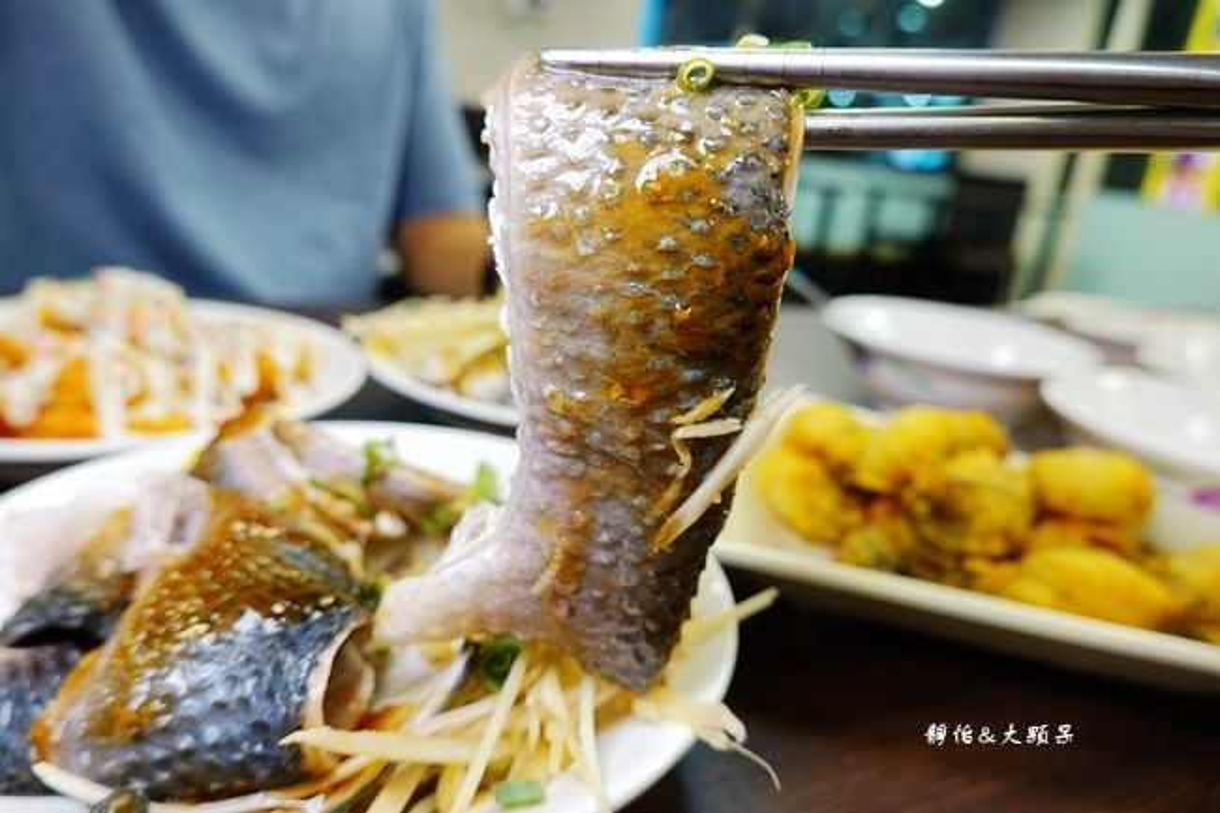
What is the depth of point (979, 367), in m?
0.391
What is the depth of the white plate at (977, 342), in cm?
41.0
